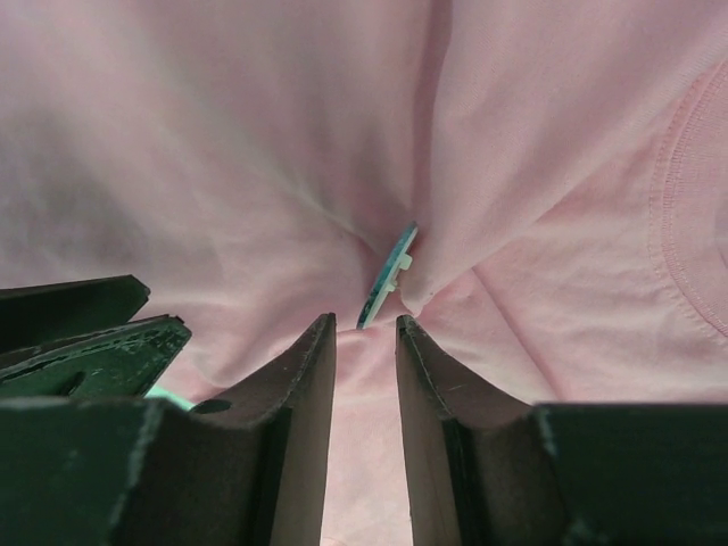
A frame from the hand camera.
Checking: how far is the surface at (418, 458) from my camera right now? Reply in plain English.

Roughly 0.088 m.

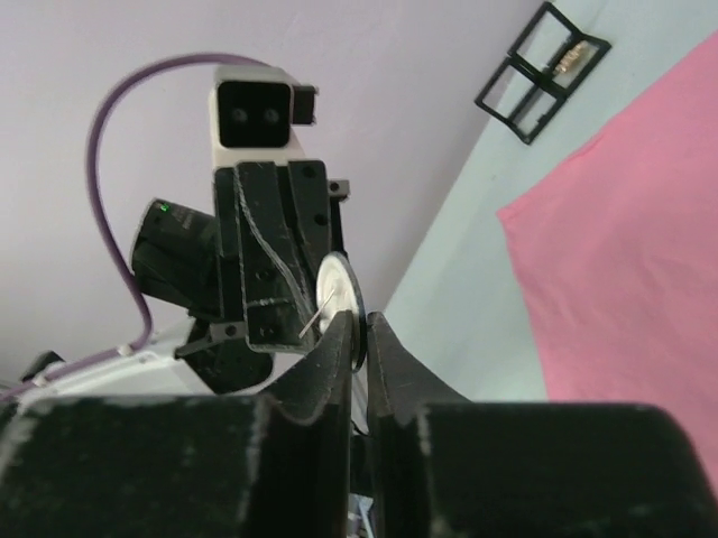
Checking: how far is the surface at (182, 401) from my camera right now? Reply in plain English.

Roughly 0.035 m.

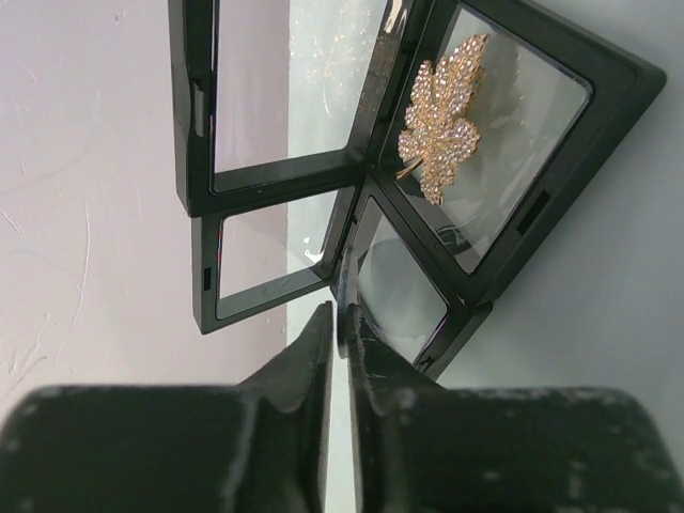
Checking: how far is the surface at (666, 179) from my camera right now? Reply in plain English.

Roughly 0.077 m.

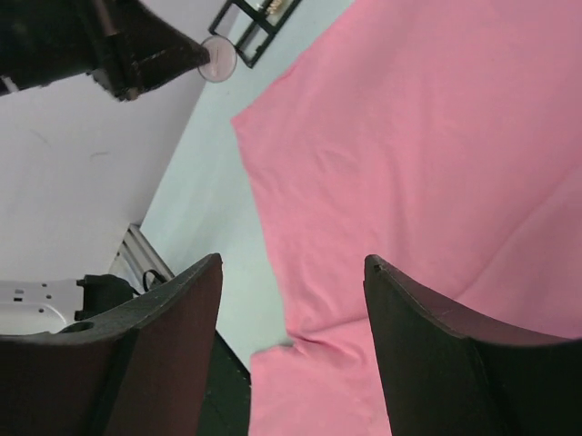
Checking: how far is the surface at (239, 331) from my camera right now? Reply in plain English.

Roughly 0.458 m.

